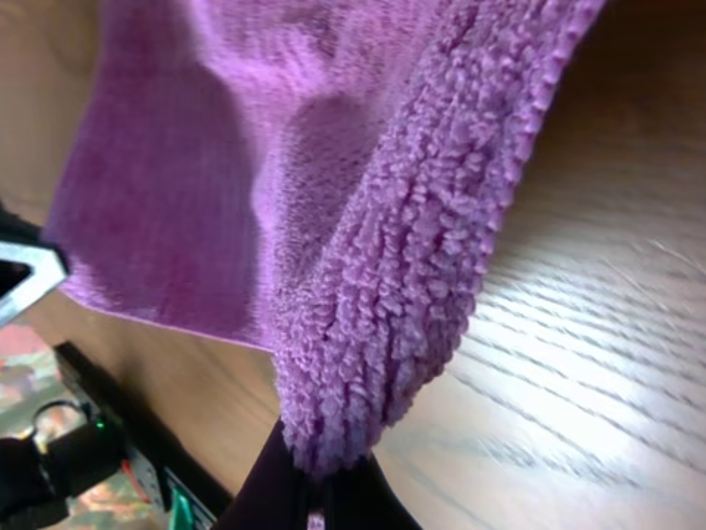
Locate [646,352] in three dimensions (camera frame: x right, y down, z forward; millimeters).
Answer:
(84, 25, 145)

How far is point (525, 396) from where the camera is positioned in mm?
175

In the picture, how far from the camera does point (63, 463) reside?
44.3cm

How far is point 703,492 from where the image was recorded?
0.481 feet

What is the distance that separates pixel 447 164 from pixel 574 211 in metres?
0.071

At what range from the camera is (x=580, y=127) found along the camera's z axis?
137 mm

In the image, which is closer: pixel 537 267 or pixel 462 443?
pixel 537 267

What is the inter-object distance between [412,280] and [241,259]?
0.504ft

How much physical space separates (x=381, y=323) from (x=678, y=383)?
0.105m

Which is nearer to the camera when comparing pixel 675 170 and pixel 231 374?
pixel 675 170

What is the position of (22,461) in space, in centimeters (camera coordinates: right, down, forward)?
(-31.3, 18.7, 42.3)

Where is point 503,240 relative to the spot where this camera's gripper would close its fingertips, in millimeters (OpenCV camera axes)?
(58, -42, 68)

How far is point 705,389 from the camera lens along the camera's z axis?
0.452 feet

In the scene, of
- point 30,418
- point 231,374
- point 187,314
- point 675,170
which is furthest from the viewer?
point 30,418

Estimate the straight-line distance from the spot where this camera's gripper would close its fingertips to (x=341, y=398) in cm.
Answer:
1.9

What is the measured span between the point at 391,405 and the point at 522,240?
0.094m

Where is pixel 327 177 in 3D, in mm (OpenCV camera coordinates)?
(-10, -34, 185)

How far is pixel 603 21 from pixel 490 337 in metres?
0.103

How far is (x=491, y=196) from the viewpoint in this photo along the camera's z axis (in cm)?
9.0

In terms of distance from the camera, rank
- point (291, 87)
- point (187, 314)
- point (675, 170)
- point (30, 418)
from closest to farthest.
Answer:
point (675, 170), point (291, 87), point (187, 314), point (30, 418)

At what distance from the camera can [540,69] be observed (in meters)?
0.093

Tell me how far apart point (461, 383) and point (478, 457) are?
0.033 metres

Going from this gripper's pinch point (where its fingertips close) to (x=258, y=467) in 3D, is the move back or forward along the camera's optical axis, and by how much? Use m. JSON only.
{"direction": "back", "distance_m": 0.028}

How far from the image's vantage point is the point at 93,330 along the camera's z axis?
1.693 ft

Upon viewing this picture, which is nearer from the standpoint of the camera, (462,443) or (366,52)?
(366,52)

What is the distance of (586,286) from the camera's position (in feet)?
0.491

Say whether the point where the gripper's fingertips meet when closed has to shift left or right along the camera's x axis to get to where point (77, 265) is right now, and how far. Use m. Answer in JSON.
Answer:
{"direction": "left", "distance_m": 0.116}
